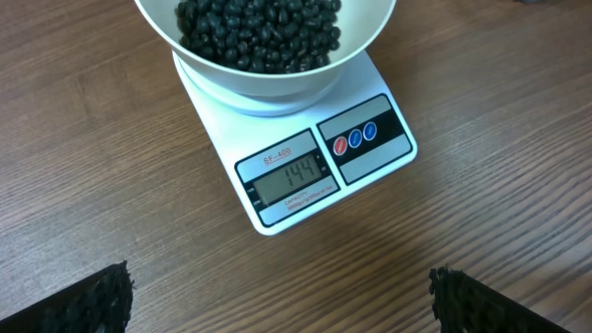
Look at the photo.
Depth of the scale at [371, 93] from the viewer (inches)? In camera coordinates, the scale at [371, 93] has a depth of 10.8 inches.
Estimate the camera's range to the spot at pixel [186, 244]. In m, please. The z-distance from the camera to the spot at pixel [186, 244] is 0.250 meters.
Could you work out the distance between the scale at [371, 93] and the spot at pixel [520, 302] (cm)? The distance of the scale at [371, 93] from the spot at pixel [520, 302] is about 21.6 centimeters.
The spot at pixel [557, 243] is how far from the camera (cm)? From the lens, the spot at pixel [557, 243] is about 29.0 centimeters away.
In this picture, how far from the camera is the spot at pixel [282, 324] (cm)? The camera is separated from the spot at pixel [282, 324] by 24.6 centimeters.
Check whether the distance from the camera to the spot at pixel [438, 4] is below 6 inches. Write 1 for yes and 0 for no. 0
